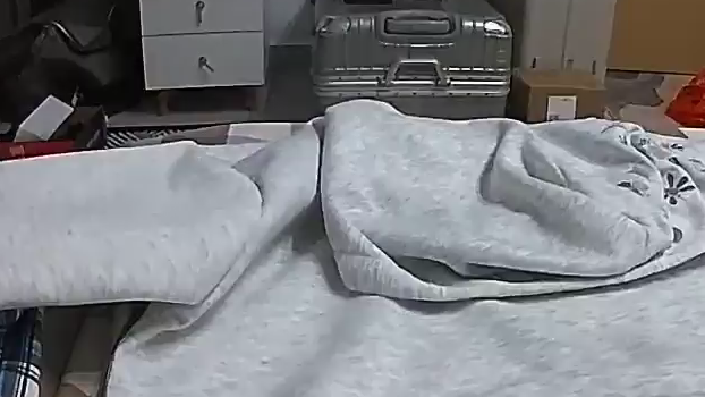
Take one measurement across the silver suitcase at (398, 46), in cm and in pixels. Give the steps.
Physical size ~ 45.8 cm
Edges: (314, 41), (511, 54)
Apparent size = sqrt((511 - 314)**2 + (54 - 41)**2) = 197 px
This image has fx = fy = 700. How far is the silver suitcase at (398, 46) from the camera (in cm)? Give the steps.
Distance = focal length * physical size / apparent size = 700 * 45.8 / 197 = 162.7 cm
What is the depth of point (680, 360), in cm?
31.1
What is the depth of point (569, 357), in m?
0.312
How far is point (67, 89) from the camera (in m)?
1.740
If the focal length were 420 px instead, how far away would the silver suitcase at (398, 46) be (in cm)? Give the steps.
Distance = focal length * physical size / apparent size = 420 * 45.8 / 197 = 97.6 cm
